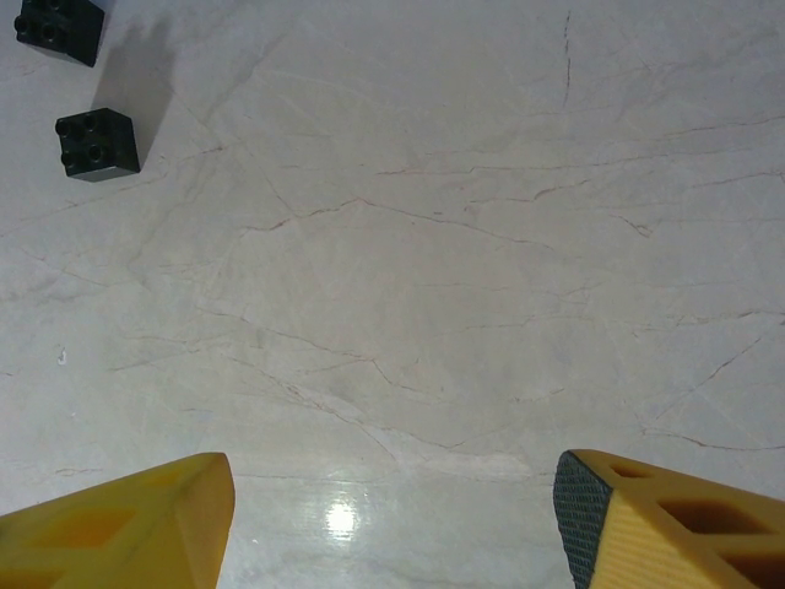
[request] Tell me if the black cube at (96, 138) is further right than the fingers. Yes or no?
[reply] no
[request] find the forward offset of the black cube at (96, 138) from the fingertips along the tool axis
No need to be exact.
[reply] roughly 20 centimeters
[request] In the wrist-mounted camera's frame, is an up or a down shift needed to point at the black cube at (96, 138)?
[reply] up
